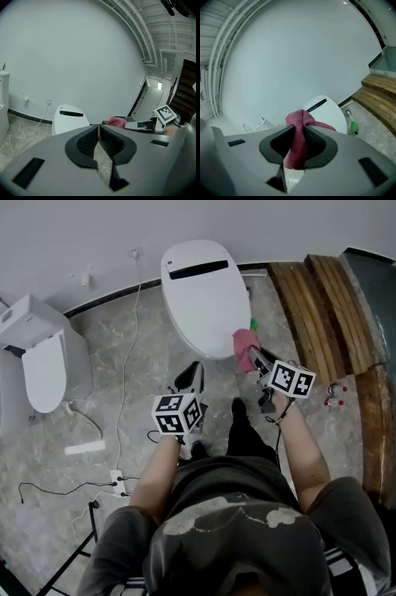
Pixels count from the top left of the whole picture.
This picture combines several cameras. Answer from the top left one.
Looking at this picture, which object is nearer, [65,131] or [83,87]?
[65,131]

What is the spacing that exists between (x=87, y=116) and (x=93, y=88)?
1.879ft

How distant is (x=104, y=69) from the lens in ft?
3.131

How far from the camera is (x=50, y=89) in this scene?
0.660m

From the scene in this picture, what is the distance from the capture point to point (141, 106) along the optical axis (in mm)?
2617

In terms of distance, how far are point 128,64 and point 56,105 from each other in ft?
5.651

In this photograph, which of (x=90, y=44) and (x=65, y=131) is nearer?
(x=65, y=131)

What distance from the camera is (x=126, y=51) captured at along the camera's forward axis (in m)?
1.052

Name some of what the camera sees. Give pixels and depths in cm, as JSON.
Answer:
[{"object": "lid", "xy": [69, 118], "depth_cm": 56.7}]

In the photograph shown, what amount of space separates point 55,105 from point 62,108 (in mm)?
291

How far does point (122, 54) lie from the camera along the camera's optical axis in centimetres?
103.3

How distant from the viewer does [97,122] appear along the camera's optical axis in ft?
4.533

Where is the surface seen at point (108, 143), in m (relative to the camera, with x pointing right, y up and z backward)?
(0.017, -0.072, -0.078)

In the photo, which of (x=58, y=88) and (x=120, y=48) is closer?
(x=58, y=88)

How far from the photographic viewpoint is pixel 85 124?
634 millimetres

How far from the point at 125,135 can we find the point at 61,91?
90.0 centimetres

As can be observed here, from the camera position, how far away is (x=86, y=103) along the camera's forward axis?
1.030 m

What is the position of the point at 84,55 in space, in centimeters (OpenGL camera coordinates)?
(-19.8, 62.0, -72.1)
